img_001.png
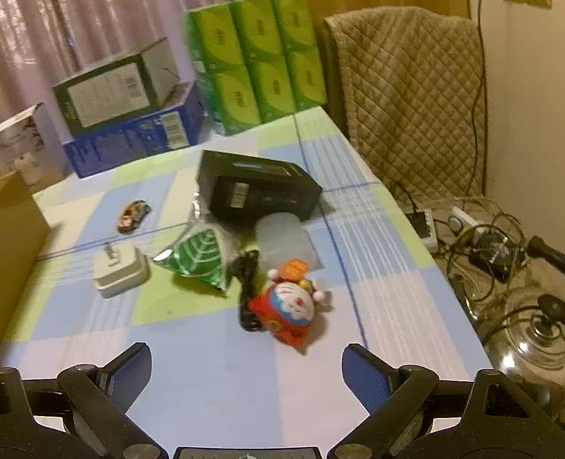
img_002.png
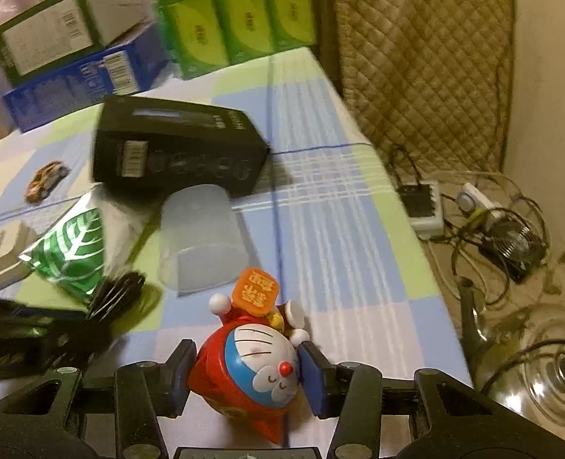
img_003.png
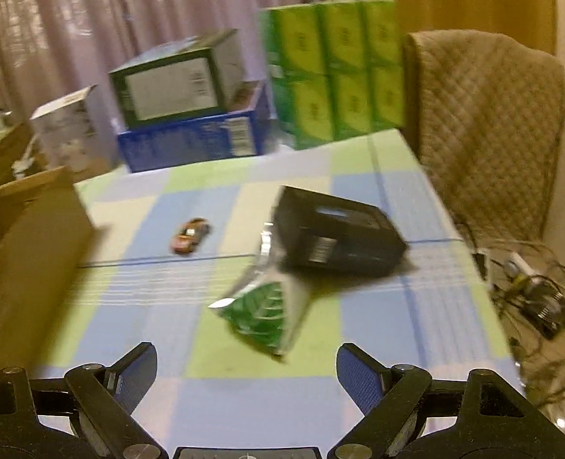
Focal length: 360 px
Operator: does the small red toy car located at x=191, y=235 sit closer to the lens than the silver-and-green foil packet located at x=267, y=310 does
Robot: No
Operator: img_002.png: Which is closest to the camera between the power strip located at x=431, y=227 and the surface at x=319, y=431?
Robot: surface at x=319, y=431
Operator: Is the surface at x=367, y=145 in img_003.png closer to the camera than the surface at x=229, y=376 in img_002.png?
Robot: No
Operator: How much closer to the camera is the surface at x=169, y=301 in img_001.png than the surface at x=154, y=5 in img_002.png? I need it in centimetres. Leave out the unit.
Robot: 8.7
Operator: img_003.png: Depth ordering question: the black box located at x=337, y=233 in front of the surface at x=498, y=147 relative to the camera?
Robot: Yes
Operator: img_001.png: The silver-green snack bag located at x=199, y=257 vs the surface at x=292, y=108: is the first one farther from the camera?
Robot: No
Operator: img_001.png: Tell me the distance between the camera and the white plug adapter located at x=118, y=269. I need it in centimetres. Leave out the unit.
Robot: 37.6
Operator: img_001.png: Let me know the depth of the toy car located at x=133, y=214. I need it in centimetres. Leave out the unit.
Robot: 49.2
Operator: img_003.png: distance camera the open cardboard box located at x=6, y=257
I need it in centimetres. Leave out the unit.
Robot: 31.6
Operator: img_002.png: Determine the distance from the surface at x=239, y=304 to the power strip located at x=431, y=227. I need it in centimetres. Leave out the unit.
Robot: 57.0
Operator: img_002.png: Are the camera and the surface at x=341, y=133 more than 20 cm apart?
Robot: Yes
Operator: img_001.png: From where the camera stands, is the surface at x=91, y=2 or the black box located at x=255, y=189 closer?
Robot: black box located at x=255, y=189
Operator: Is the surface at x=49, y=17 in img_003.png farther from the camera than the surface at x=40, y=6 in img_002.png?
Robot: Yes
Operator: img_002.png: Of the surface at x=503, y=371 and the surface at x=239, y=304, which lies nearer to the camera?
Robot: surface at x=239, y=304
